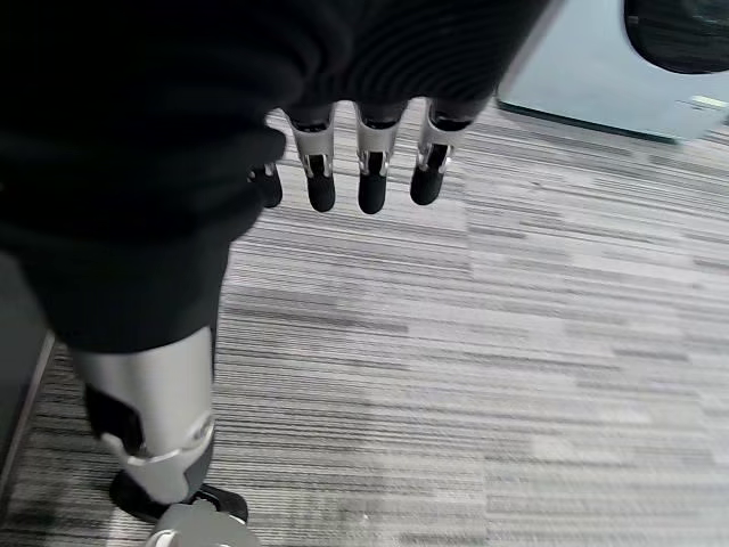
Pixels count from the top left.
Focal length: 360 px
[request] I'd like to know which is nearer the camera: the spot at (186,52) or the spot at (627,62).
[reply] The spot at (186,52) is closer to the camera.
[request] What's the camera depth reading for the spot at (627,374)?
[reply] 64.8 cm, roughly.
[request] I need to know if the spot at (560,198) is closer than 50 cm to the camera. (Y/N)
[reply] N.
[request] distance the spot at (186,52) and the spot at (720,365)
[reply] Estimated: 99.8 cm.
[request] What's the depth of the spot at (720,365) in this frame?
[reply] Around 68.5 cm.
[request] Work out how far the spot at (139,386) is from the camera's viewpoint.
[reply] 6.5 cm.
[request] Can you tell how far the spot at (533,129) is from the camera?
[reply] Depth: 82.3 cm.
